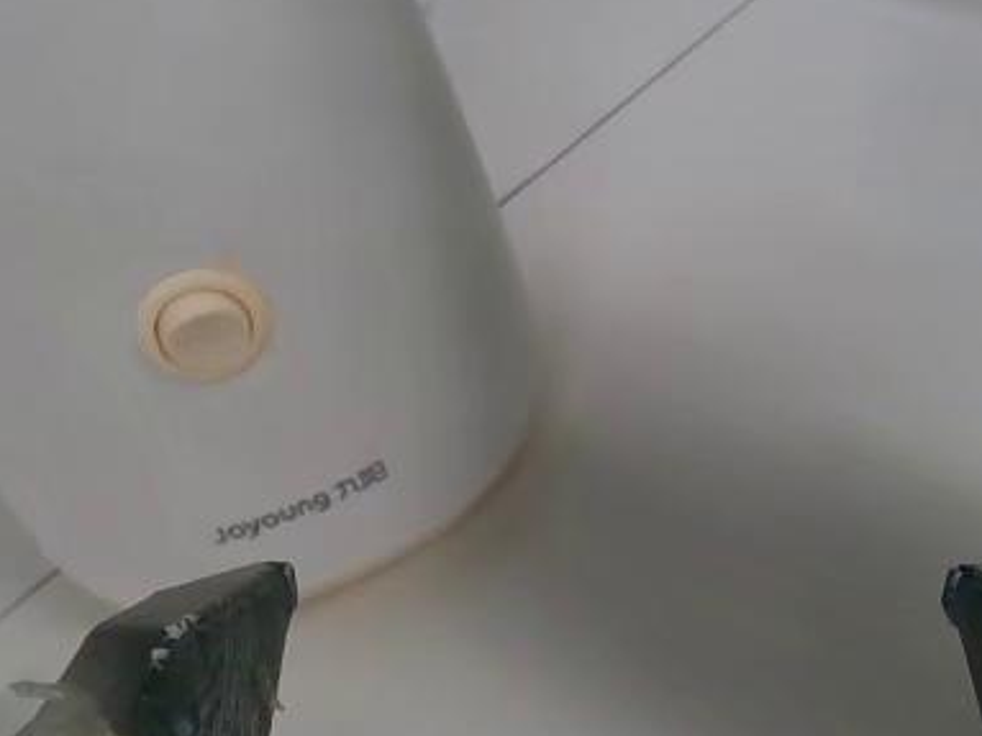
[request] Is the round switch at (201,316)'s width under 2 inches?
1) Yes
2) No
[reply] 1
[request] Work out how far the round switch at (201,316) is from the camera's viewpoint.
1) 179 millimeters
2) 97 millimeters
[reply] 1
